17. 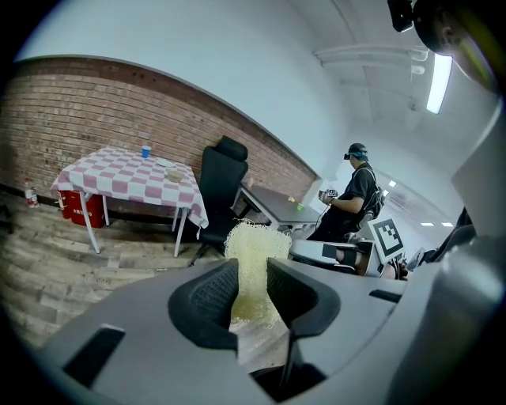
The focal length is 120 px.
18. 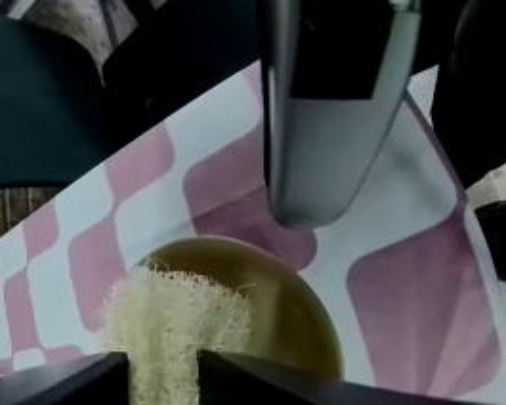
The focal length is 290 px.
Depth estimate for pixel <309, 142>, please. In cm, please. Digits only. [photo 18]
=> 7
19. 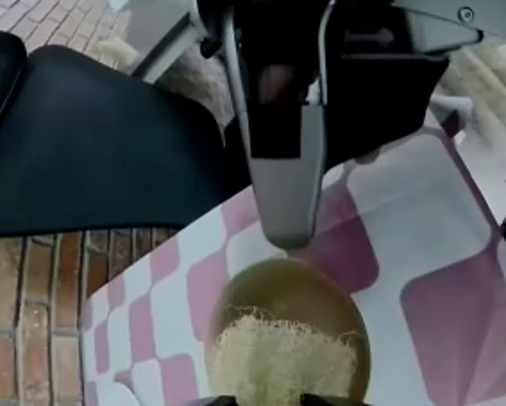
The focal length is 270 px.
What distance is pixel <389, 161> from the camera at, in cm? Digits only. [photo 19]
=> 20
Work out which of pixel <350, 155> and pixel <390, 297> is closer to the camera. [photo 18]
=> pixel <350, 155>
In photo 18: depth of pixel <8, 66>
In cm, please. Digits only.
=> 38
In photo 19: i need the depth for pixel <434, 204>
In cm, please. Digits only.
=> 17
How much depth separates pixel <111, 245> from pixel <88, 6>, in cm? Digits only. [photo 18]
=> 92
